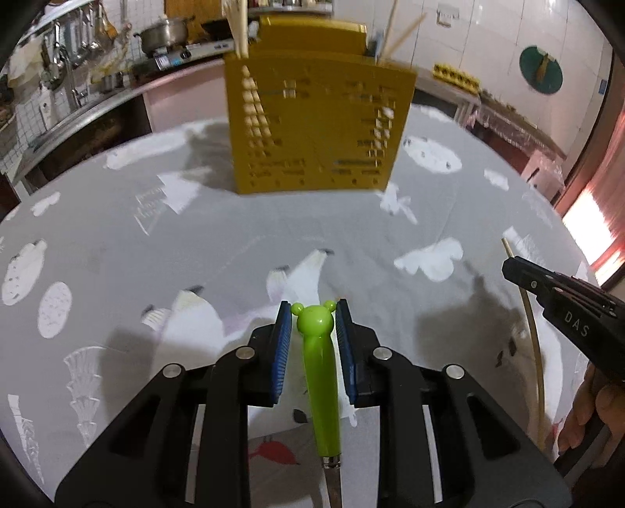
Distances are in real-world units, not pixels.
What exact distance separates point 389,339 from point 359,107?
17.7cm

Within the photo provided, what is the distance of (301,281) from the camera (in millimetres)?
170

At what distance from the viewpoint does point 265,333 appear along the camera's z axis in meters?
0.092

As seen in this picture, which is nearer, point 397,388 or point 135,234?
point 397,388

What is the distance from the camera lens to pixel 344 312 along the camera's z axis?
0.104m

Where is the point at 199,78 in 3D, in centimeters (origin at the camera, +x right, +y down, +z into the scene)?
(-52.0, -78.8, 82.0)

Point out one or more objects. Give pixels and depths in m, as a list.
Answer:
- green bear-headed utensil (318,371): 0.102 m
- yellow holder (318,129): 0.181 m

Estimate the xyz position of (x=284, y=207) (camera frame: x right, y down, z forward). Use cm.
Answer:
(-2.5, -3.7, 21.4)

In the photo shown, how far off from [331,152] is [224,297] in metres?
0.148

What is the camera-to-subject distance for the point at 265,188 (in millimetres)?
220

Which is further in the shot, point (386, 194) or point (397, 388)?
point (386, 194)

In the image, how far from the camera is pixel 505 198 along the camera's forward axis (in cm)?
27.5

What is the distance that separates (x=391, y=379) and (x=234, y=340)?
109mm

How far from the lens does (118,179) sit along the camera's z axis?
0.223 metres

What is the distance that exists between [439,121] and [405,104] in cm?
34.9

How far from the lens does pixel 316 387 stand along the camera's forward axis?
10.1cm

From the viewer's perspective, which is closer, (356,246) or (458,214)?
(356,246)

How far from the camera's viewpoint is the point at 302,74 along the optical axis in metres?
0.142
